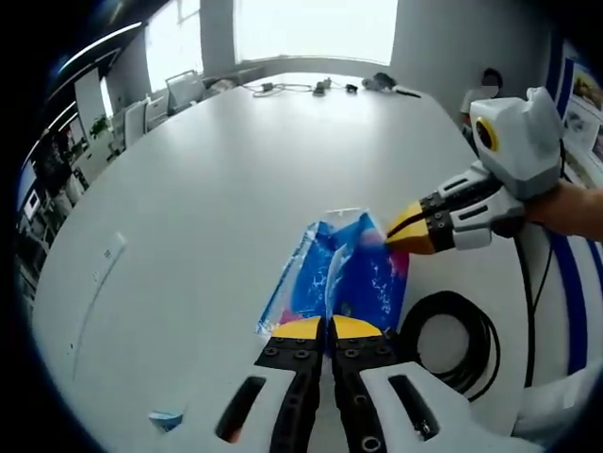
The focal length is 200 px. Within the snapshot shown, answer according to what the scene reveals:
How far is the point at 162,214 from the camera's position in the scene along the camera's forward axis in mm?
226

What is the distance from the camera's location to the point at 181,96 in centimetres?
114.5

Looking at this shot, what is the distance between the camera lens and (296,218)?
8.82 inches

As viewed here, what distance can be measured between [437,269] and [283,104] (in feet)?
2.010

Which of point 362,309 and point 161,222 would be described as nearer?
point 362,309

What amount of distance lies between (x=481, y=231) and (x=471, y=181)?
52 mm

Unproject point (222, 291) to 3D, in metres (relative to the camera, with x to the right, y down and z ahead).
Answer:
(-0.092, 0.054, 0.166)

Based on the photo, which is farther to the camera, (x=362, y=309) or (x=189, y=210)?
(x=189, y=210)

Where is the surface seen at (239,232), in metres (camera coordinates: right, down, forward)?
(-0.090, -0.001, 0.209)

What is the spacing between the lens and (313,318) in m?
0.109

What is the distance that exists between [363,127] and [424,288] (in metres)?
0.374

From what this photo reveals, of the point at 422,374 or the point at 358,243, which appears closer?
the point at 422,374

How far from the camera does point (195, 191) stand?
0.256 meters

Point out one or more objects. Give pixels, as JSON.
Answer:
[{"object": "black cable", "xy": [452, 340]}]

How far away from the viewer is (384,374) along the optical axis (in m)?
0.057

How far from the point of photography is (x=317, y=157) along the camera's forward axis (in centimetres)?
30.9

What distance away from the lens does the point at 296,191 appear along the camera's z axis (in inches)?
10.00

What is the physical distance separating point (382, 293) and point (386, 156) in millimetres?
264
